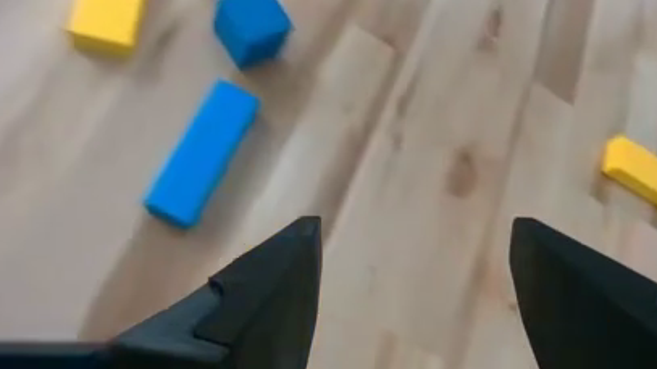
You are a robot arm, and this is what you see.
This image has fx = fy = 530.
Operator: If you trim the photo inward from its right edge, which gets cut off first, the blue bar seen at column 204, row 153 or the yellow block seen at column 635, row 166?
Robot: The yellow block.
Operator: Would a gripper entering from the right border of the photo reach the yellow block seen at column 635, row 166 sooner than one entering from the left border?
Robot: Yes.
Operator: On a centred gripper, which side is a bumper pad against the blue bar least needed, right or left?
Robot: Right.
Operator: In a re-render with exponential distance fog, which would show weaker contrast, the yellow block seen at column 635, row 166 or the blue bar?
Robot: The yellow block.
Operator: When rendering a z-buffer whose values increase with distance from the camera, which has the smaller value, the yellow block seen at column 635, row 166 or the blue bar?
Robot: The blue bar.
